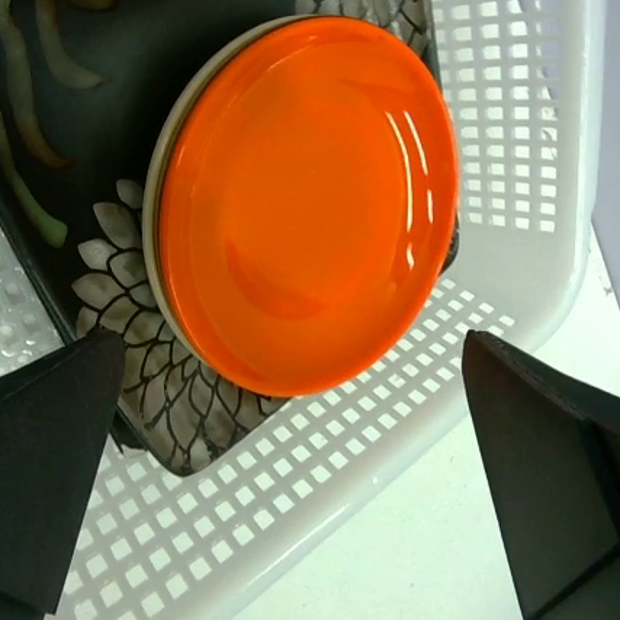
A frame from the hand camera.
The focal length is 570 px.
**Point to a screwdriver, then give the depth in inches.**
I'd need a view that shows the screwdriver, and this one doesn't.

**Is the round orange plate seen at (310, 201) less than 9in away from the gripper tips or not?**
Yes

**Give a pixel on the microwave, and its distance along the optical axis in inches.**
I can't answer that: there isn't a microwave in the photo.

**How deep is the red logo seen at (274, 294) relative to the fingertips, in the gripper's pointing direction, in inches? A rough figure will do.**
The camera can't see the red logo from here.

